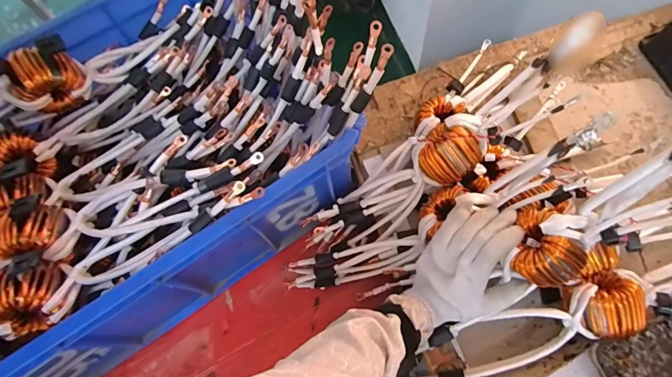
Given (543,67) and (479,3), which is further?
(479,3)

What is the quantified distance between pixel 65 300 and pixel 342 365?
1.090 feet

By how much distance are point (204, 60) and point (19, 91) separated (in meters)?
0.24

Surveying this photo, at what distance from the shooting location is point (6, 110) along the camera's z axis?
1.759 ft

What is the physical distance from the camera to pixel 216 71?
0.59 metres

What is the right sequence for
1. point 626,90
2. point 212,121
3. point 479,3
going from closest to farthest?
point 212,121
point 626,90
point 479,3

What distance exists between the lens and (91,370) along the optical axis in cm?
54.7

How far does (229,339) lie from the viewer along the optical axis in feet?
1.87

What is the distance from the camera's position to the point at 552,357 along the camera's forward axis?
43.5 centimetres

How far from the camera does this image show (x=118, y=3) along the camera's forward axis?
580mm

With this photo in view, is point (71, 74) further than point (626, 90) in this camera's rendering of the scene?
No

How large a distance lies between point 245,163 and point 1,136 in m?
0.35

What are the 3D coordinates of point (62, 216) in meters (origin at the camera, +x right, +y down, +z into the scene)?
(-0.337, 0.036, 0.483)

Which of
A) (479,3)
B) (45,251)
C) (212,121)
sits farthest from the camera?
(479,3)

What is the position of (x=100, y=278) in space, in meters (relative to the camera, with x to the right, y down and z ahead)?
(-0.276, 0.107, 0.452)

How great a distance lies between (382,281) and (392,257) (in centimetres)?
3.8

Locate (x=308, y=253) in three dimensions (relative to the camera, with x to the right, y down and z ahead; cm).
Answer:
(-4.0, 10.1, 57.0)

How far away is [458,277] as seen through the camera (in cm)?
42.4

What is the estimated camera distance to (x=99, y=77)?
58.9 cm

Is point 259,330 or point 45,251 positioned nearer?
point 45,251

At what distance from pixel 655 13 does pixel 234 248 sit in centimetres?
86.0

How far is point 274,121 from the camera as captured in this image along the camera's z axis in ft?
1.61

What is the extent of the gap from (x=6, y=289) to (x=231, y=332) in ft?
0.89
